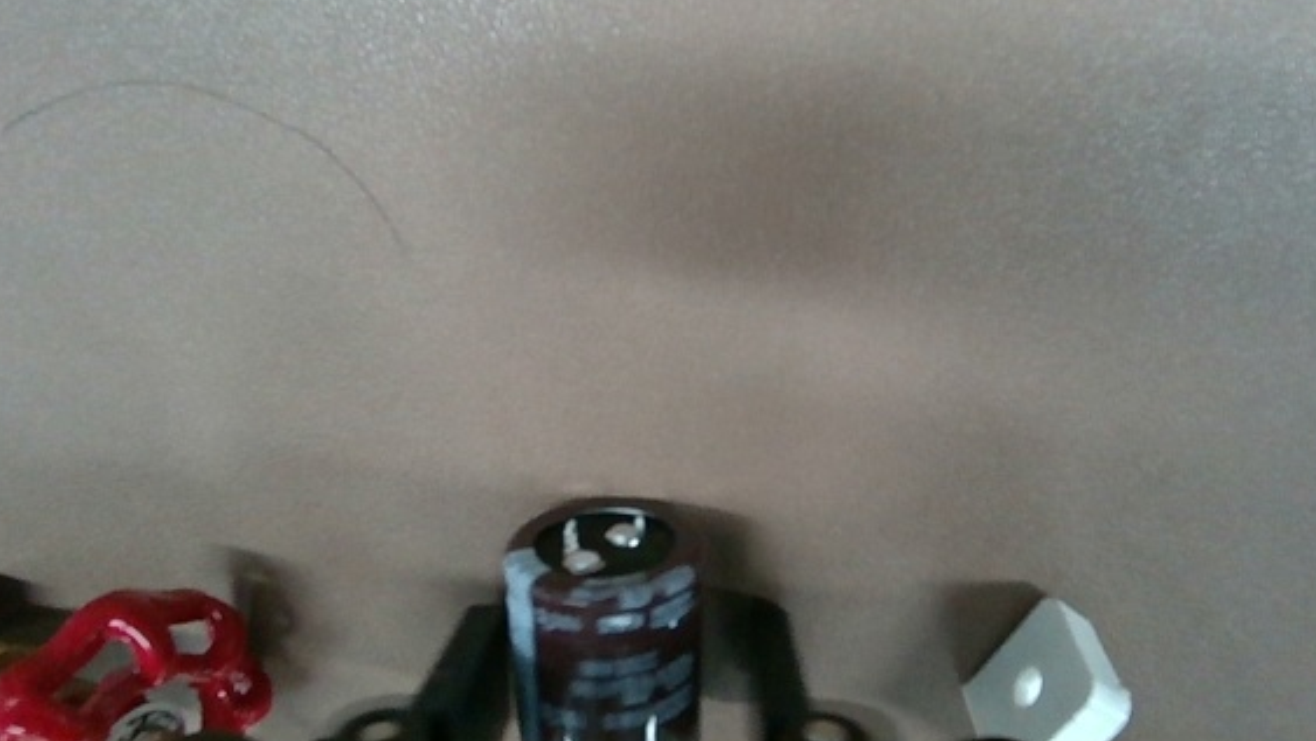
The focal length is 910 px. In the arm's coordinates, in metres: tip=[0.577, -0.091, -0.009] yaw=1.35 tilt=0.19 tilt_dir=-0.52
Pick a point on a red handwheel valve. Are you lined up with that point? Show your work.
Red handwheel valve: pixel (101, 702)
Going straight down, the gripper lands at: (623, 689)
Gap right in the picture ≈ -0.070 m
Gap up in the picture ≈ 0.021 m
Picture right, in the arm's axes = (cos(yaw), sin(yaw)) = (cos(1.35), sin(1.35)) = (0.219, 0.976)
Picture up, in the arm's axes = (-sin(yaw), cos(yaw)) = (-0.976, 0.219)
Move = gap right * picture right + gap up * picture up = -0.070 * (0.219, 0.976) + 0.021 * (-0.976, 0.219) = (-0.036, -0.064) m
Target = tip + move = (0.577, -0.091) + (-0.036, -0.064) = (0.541, -0.155) m
Distance to move = sqrt((-0.036)^2 + (-0.064)^2) = 0.073 m
Lined up (within 0.02 m)? 0.073 >= 0.02, so no
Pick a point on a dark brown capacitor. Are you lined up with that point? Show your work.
Dark brown capacitor: pixel (604, 676)
Going straight down, the gripper lands at: (623, 689)
Gap right in the picture ≈ 0.002 m
Gap up in the picture ≈ 0.024 m
Picture right, in the arm's axes = (cos(yaw), sin(yaw)) = (cos(1.35), sin(1.35)) = (0.219, 0.976)
Picture up, in the arm's axes = (-sin(yaw), cos(yaw)) = (-0.976, 0.219)
Move = gap right * picture right + gap up * picture up = 0.002 * (0.219, 0.976) + 0.024 * (-0.976, 0.219) = (-0.023, 0.007) m
Target = tip + move = (0.577, -0.091) + (-0.023, 0.007) = (0.554, -0.084) m
Distance to move = sqrt((-0.023)^2 + 0.007^2) = 0.024 m
Lined up (within 0.02 m)? 0.024 >= 0.02, so no
